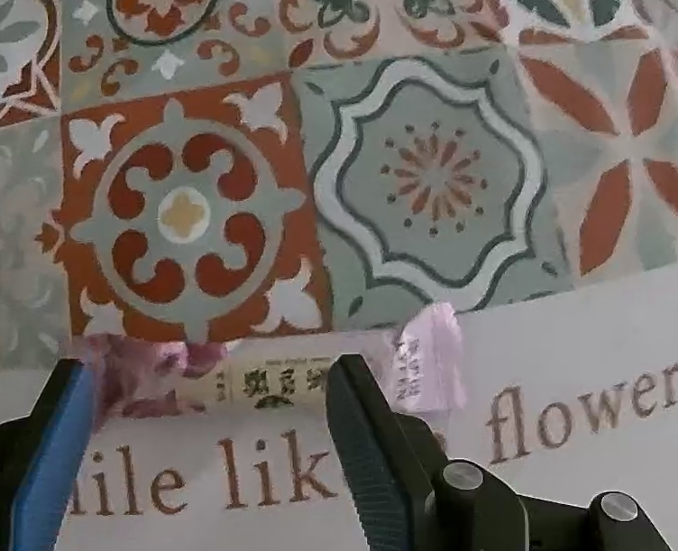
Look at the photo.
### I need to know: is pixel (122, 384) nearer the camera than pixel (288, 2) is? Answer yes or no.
Yes.

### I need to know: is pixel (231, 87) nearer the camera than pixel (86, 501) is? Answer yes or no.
No.

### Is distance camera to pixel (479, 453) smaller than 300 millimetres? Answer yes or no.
Yes.

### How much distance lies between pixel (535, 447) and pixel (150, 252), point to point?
157 millimetres.

